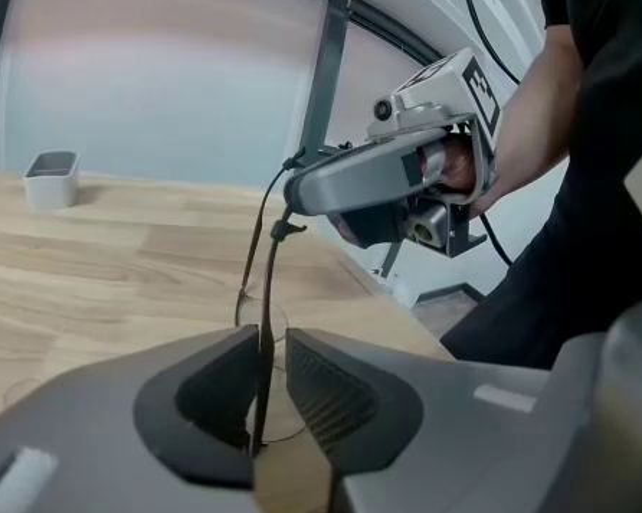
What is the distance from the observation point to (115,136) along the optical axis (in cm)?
58.1

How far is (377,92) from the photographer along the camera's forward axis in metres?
1.15

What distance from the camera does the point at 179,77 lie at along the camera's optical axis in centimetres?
59.9

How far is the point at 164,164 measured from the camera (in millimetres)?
765

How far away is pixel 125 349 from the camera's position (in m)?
0.12

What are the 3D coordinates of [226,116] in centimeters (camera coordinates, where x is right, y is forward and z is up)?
(-40.9, 79.5, 64.2)

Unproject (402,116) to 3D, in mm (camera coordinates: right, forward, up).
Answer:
(70, 153, 109)

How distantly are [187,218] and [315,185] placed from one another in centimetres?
32.3

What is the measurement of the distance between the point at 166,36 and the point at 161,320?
1132 millimetres

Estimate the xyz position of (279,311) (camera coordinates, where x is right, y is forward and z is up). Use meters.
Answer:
(-0.040, 0.217, -0.057)

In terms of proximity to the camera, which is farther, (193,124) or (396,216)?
(193,124)

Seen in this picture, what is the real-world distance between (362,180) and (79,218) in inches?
16.14

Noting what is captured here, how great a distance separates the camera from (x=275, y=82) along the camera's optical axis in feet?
2.69

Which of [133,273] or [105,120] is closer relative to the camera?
[133,273]

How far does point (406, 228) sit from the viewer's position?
0.20m

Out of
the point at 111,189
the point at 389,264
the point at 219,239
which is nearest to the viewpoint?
the point at 219,239

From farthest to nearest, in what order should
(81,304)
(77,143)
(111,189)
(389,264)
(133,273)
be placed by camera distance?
(389,264) > (77,143) > (111,189) > (133,273) > (81,304)

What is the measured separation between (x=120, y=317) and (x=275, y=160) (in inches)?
41.55

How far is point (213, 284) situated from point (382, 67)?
1.55 m

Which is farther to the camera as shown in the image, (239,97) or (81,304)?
(239,97)

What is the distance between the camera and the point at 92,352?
9.9 cm

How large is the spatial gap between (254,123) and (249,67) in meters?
0.27

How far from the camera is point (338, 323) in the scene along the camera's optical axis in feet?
0.75
